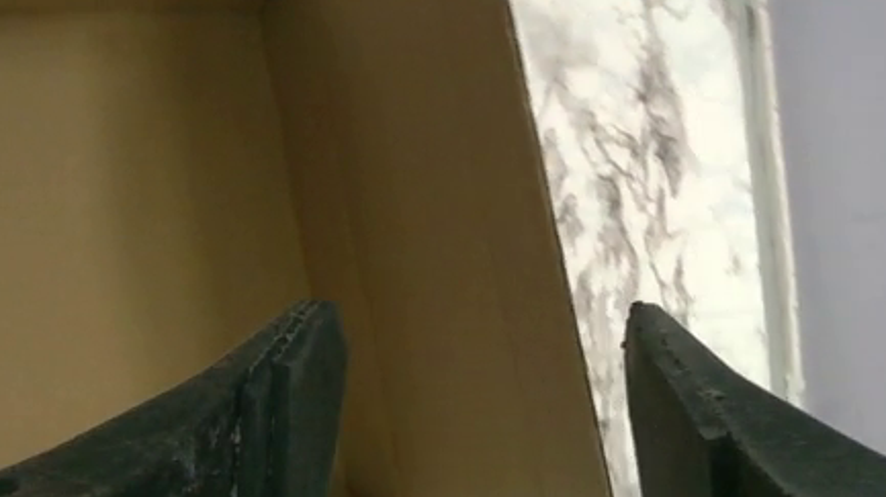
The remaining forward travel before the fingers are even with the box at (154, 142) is 207 millimetres.
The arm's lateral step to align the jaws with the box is 161 millimetres to the left.
